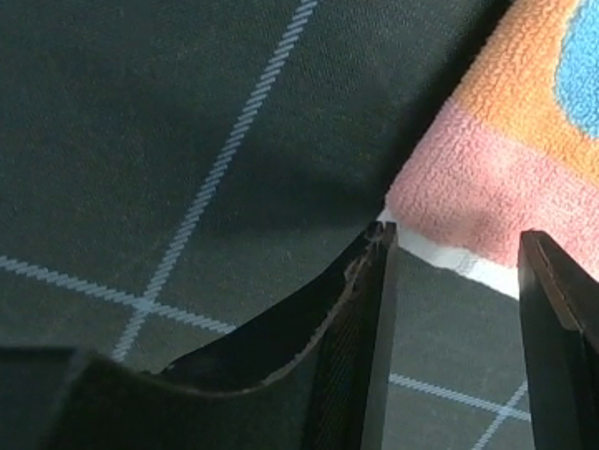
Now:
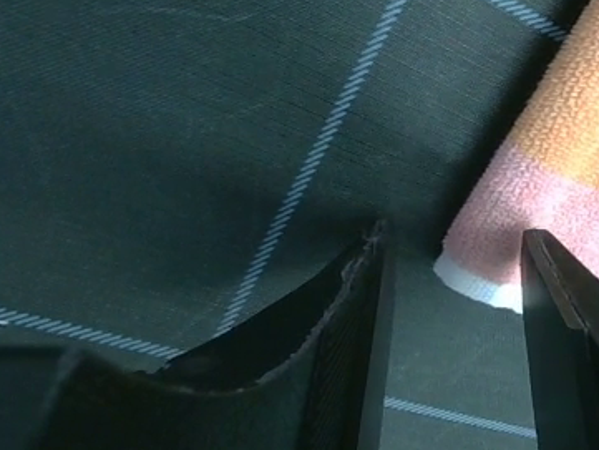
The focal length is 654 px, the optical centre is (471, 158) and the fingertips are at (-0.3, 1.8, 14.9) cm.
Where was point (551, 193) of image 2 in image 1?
[495, 153]
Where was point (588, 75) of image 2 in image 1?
[534, 32]
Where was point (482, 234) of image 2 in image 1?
[423, 191]
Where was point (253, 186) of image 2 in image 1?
[188, 132]
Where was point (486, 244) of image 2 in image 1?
[426, 202]
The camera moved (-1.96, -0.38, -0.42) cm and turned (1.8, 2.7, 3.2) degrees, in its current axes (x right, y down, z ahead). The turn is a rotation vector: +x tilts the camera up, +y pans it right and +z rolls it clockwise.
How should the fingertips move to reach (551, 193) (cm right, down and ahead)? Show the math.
Match in image 1: (495, 153)
Lens distortion: small
Corrected for the turn = (495, 153) rotated by (-1.8, -2.7, -3.2) degrees = (464, 173)
Shift in x = 464 - 551 = -87 px
Pixels from centre = 464 - 471 = -7 px
Depth = (focal length * move right - pixels from centre * move ahead) / shift = (654 * (-1.96) - (-7) * (-0.42)) / (-87) = (-1281.84 - 2.94) / (-87) = -1284.78 / (-87) = 14.8 cm
Right of the camera = (x - centre x) * depth / focal length = (551 - 471) * 14.8 / 654 = 1.8 cm
Down from the camera = (y - centre y) * depth / focal length = (193 - 158) * 14.8 / 654 = 0.8 cm
From the fingertips = (right, down, depth) - fingertips = (1.8, 0.8, 14.8) - (-0.3, 1.8, 14.9) = (2.1, -1.0, -0.1) cm
Is that point where the fingertips would close? maybe
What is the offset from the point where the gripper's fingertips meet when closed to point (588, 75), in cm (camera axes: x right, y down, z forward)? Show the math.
Match in image 1: (534, 32)
Lens distortion: small
Corrected for the turn = (534, 32) rotated by (-1.8, -2.7, -3.2) degrees = (496, 51)
Shift in x = 496 - 588 = -92 px
Pixels from centre = 496 - 471 = 25 px
Depth = (focal length * move right - pixels from centre * move ahead) / shift = (654 * (-1.96) - 25 * (-0.42)) / (-92) = (-1281.84 - (-10.5)) / (-92) = -1271.34 / (-92) = 13.8 cm
Right of the camera = (x - centre x) * depth / focal length = (588 - 471) * 13.8 / 654 = 2.5 cm
Down from the camera = (y - centre y) * depth / focal length = (75 - 158) * 13.8 / 654 = -1.8 cm
From the fingertips = (right, down, depth) - fingertips = (2.5, -1.8, 13.8) - (-0.3, 1.8, 14.9) = (2.8, -3.6, -1.1) cm
Is that point where the fingertips would close? no
